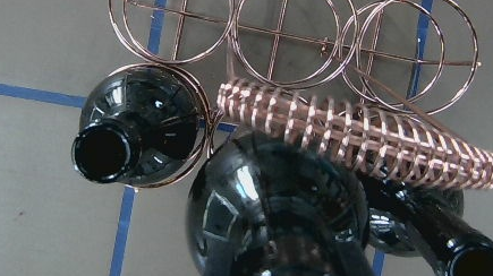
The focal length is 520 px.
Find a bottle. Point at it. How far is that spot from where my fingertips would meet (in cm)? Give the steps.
Where the fingertips would meet: pixel (283, 273), depth ≈ 16.0 cm
Bottle: pixel (136, 139), depth ≈ 22.3 cm
Forward = object depth − fingertip depth = 22.3 − 16.0 = 6.3 cm
Right of the fingertips ≈ -5.8 cm
Down from the fingertips ≈ -3.3 cm
Total distance = √(forward² + right² + down²) = √(6.3² + (-5.8)² + (-3.3)²) = 9.2 cm
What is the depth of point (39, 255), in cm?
47.4
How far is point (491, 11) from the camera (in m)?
0.474
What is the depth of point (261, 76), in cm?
46.5
